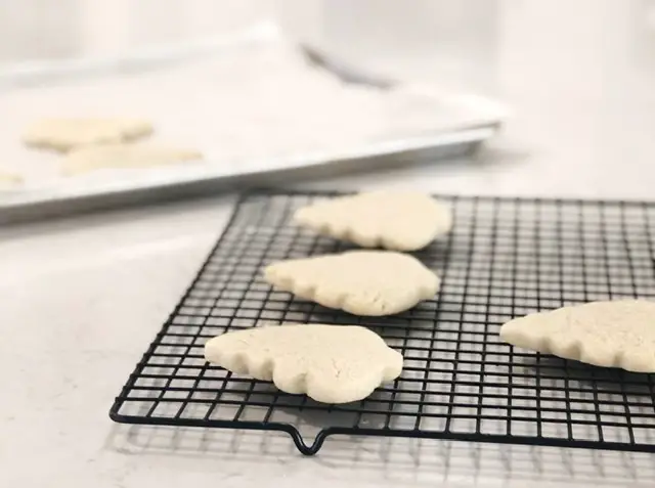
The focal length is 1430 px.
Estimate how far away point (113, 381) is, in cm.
68.3
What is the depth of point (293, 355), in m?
0.645
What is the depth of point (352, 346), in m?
0.656
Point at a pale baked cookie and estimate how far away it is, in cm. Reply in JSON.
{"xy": [309, 359], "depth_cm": 64.1}
